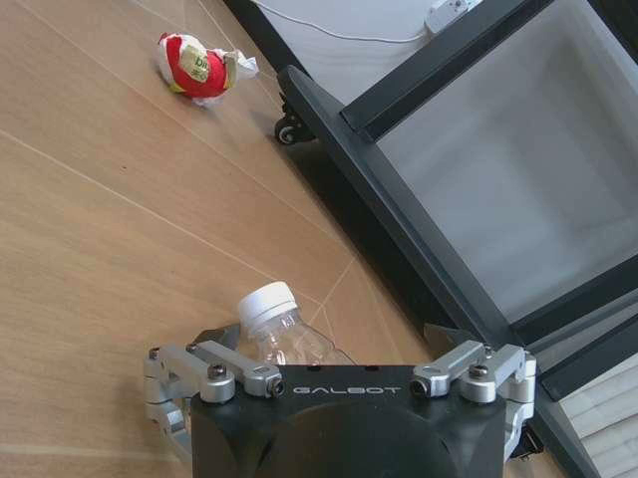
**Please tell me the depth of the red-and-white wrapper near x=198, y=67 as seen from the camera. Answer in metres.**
0.352 m

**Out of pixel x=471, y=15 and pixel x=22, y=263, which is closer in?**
pixel x=22, y=263

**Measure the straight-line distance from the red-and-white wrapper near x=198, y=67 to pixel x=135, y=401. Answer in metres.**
0.300 m

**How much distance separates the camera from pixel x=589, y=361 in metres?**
0.566 m

